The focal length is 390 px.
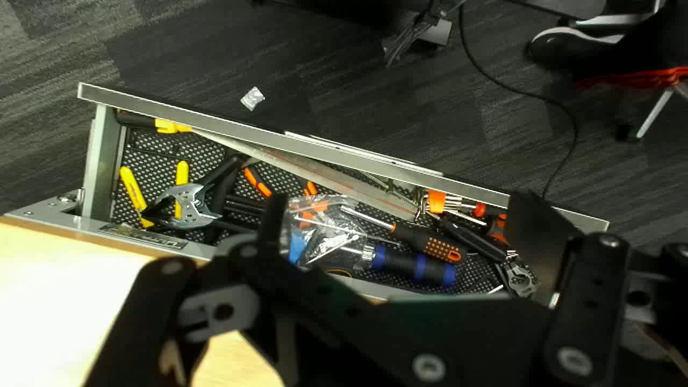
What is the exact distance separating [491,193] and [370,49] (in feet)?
3.027

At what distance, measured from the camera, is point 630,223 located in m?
1.404

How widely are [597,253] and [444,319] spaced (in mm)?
46

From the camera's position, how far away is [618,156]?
53.94 inches

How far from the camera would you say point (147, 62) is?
1270mm

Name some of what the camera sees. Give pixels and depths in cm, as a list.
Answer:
- small pale scrap (252, 98): 129.8 cm
- long flat metal strip (323, 175): 53.4 cm
- carpet (177, 64): 127.7 cm
- black-and-orange screwdriver (429, 244): 54.9 cm

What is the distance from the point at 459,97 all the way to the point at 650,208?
794 mm

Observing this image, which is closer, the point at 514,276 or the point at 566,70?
the point at 514,276

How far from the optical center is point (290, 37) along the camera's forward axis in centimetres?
128.3

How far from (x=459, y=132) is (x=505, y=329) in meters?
1.329

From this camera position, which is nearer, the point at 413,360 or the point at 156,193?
the point at 413,360

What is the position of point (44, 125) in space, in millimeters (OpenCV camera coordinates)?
(-985, -228, 1288)

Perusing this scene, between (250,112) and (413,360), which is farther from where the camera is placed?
(250,112)

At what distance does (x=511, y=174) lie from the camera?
136.5 cm

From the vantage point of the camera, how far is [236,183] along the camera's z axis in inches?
21.02

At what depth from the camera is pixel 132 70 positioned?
4.167 feet

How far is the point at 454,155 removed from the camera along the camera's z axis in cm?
135.0

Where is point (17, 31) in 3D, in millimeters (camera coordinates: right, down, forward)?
(-1031, -513, 1238)
